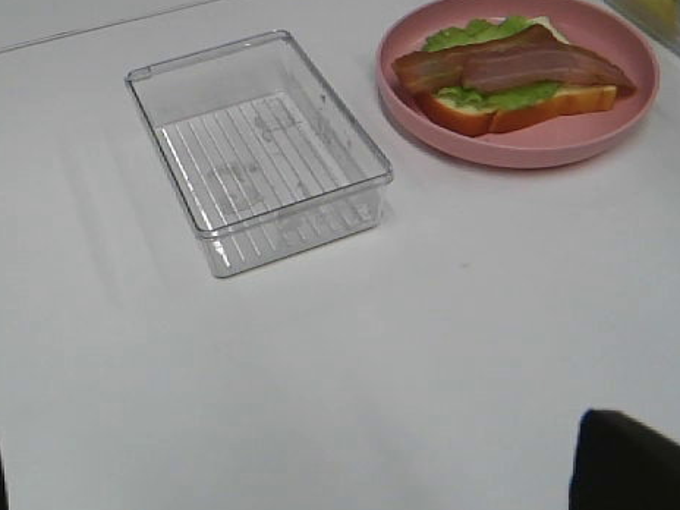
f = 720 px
The bread at x=572, y=100 reaches the sandwich at x=481, y=78 after moving, by the camera's directions, 2.7 in to the left, 0.6 in up and 0.1 in back.
Toward the sandwich at x=481, y=78, the plate at x=566, y=139 needs a camera-frame move of 2.4 in to the left, 1.8 in up and 0.2 in forward.
